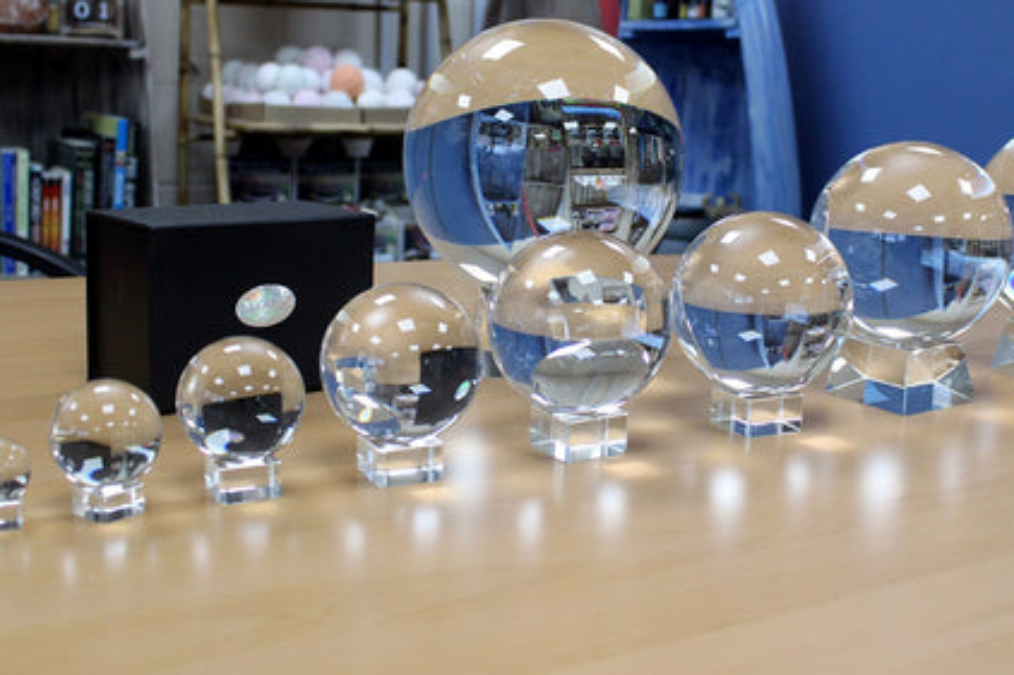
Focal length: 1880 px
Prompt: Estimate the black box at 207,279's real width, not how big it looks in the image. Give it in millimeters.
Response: Somewhere near 132 millimeters.

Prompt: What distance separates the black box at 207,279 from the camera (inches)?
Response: Its depth is about 45 inches.

